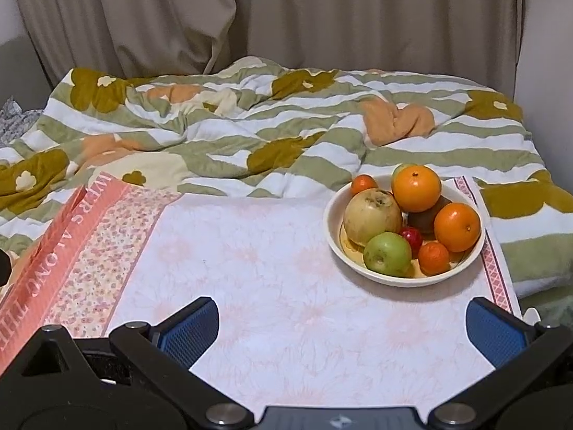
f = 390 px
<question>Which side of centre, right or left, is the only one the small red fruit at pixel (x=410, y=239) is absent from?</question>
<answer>left</answer>
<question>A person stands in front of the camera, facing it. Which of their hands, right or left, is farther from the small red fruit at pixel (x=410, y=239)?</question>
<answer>right</answer>
